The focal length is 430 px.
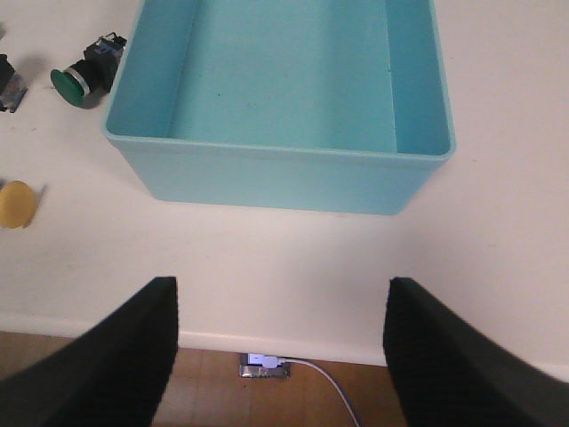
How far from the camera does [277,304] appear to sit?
33.7 cm

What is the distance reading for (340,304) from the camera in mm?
339

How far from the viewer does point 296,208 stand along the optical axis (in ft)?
1.229

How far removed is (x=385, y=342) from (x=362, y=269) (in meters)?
0.238

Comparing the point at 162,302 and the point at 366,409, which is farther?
the point at 366,409

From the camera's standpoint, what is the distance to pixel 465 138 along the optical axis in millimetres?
420

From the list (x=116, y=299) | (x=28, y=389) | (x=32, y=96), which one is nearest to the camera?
(x=28, y=389)

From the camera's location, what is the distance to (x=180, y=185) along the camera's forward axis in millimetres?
347

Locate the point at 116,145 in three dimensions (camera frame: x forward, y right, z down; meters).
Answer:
(0.293, -0.115, -0.039)

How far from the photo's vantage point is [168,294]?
0.104 m

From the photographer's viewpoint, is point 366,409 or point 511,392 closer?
point 511,392

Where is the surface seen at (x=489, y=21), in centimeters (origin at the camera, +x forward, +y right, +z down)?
(49.7, 22.8, -20.6)

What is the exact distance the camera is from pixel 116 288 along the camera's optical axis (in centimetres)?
34.1

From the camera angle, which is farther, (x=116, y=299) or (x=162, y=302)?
(x=116, y=299)

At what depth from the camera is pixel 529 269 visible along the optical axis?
35.9 centimetres

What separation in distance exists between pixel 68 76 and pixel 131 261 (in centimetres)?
17.8

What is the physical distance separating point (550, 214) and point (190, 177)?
309mm

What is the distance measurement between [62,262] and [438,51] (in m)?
0.335

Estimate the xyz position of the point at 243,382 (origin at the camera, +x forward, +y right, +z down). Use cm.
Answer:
(99.1, -10.2, 40.4)

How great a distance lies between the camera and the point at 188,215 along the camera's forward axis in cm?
37.2

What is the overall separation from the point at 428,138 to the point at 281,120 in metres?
0.146

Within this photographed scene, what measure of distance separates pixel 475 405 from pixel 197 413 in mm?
1013

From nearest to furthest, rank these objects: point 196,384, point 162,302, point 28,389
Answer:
point 28,389 → point 162,302 → point 196,384
